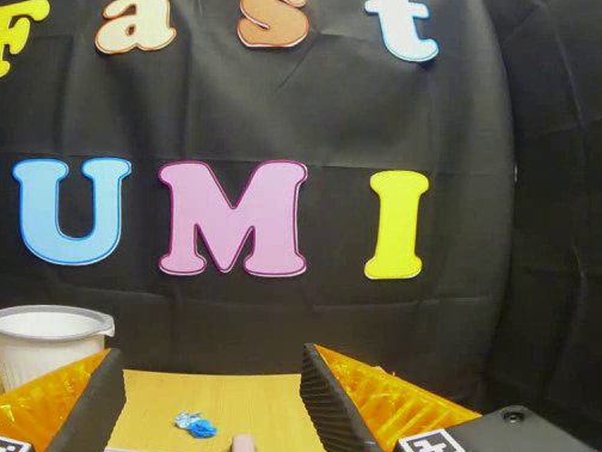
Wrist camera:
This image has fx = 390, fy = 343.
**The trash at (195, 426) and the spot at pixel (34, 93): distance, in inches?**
39.5 in

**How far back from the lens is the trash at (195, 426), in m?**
0.574 m

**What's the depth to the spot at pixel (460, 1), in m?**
1.003 m

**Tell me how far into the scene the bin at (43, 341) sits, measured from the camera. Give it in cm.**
43.2 cm

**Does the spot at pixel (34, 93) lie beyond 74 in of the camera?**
no

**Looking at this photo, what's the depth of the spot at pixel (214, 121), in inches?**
34.3 in

